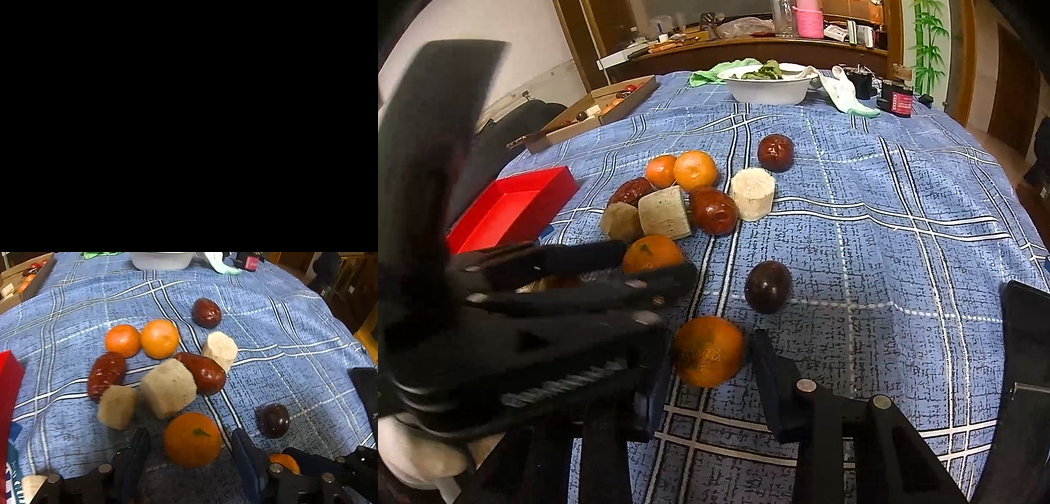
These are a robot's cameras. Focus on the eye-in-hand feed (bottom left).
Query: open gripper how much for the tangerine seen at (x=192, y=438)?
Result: 36 mm
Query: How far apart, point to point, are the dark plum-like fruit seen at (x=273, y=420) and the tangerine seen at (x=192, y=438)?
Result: 67 mm
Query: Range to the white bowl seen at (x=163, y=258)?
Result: 254 mm
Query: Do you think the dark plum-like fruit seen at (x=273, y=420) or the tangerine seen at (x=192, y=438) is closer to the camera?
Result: The tangerine
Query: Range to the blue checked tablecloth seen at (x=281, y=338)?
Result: 224 mm
